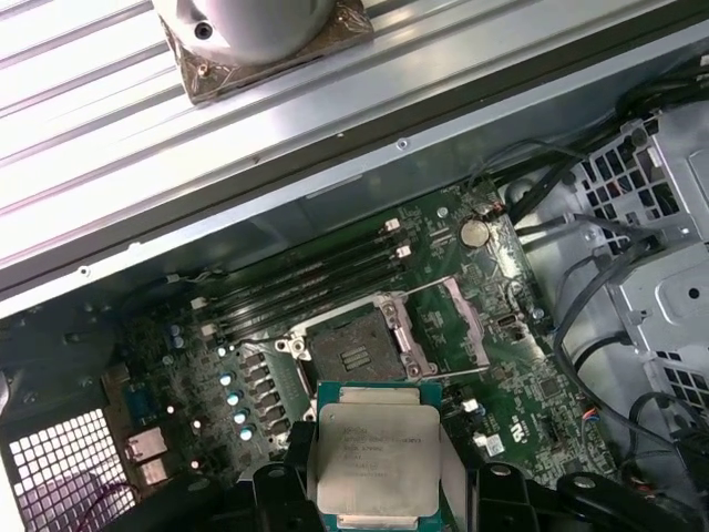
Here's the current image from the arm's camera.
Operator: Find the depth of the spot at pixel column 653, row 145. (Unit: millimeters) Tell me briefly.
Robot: About 247 millimeters from the camera.
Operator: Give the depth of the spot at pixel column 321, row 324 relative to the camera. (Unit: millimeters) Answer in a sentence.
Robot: Its depth is about 318 millimeters.
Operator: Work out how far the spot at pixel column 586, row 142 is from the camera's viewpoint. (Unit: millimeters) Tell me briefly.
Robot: 315 millimeters, roughly.
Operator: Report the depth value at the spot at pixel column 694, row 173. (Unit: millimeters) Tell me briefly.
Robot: Roughly 242 millimeters from the viewpoint.
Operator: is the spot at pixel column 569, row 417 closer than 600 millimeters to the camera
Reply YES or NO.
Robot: YES
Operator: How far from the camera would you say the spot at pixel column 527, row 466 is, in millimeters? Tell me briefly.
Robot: Roughly 310 millimeters from the viewpoint.
